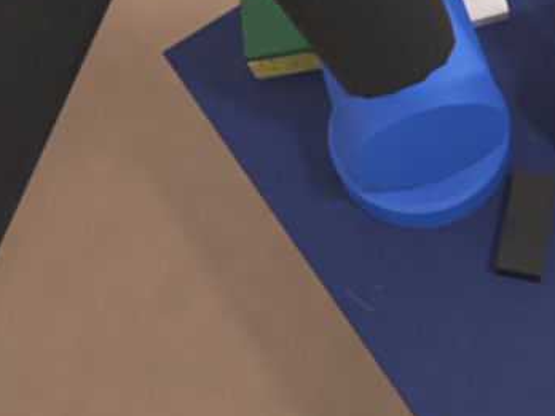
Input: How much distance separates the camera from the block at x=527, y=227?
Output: approximately 460 millimetres
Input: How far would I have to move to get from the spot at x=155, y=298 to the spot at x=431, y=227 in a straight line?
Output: approximately 813 millimetres
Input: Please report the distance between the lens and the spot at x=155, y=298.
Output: approximately 1245 millimetres
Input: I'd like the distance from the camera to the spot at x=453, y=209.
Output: approximately 469 millimetres
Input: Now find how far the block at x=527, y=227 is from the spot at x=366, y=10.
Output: approximately 205 millimetres
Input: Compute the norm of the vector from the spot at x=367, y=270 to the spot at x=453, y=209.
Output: approximately 69 millimetres
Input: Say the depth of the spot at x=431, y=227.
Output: approximately 489 millimetres
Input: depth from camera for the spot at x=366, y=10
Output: approximately 318 millimetres
